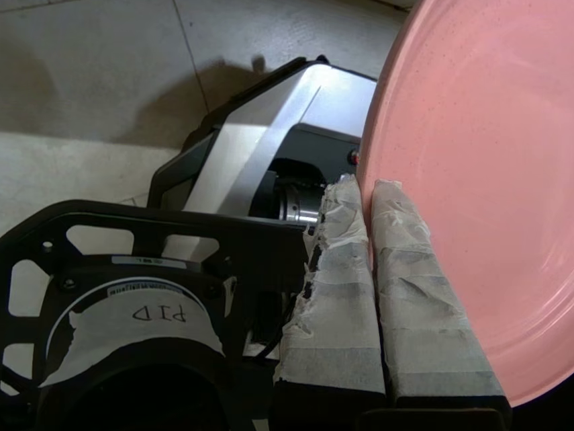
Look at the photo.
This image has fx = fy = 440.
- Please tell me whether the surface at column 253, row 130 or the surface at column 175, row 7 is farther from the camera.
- The surface at column 175, row 7
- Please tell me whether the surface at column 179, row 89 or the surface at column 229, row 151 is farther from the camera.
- The surface at column 179, row 89
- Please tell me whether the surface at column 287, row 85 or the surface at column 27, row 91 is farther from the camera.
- The surface at column 27, row 91
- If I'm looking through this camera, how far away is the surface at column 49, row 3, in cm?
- Approx. 69.9 cm
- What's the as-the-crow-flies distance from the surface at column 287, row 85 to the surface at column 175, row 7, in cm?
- Approx. 28.6 cm
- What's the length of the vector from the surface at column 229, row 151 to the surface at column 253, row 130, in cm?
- Approx. 4.6 cm
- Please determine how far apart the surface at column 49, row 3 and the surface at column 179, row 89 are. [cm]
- Approx. 22.1 cm
